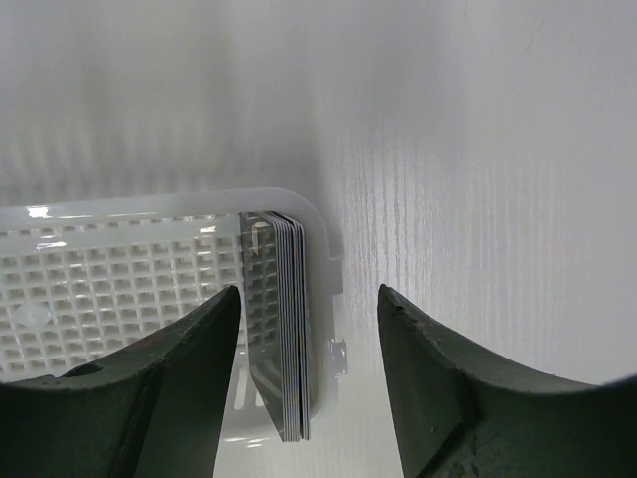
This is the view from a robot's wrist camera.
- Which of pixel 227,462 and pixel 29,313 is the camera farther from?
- My answer is pixel 227,462.
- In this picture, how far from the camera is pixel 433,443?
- I'd estimate 8.2 cm.
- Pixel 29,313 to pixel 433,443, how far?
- Around 18.6 cm.
